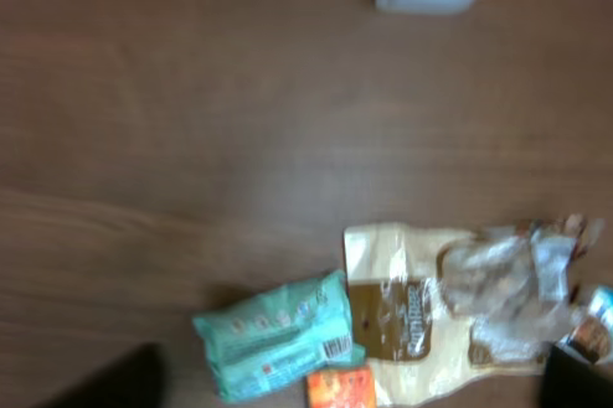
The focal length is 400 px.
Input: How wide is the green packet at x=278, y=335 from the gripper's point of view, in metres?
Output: 0.068 m wide.
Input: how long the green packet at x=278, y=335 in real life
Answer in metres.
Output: I'd say 0.111 m.
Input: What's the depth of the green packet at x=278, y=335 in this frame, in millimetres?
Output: I'd estimate 301 mm.
